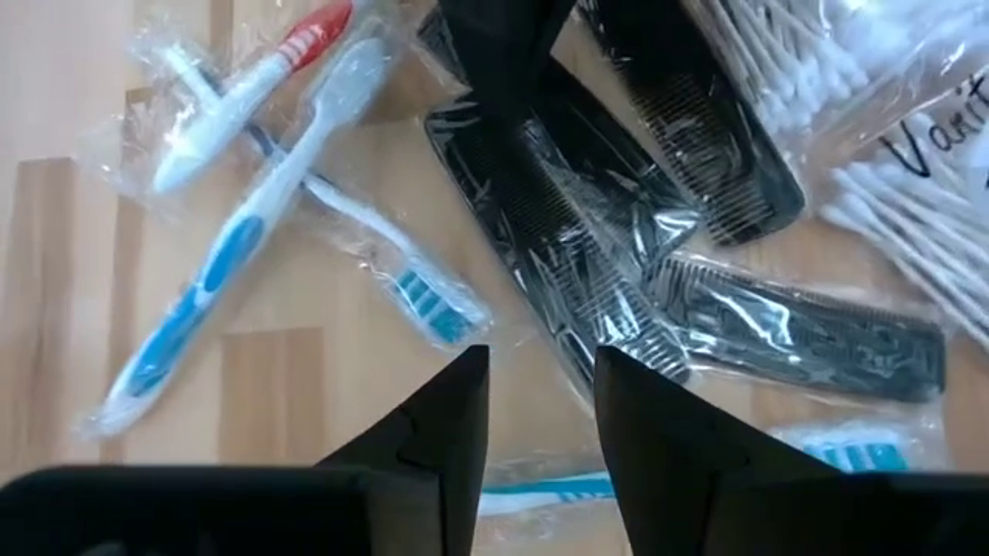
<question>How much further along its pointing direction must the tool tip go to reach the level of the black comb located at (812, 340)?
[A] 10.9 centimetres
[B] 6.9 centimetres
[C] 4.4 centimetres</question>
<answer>C</answer>
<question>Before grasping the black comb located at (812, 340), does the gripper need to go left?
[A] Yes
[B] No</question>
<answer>B</answer>
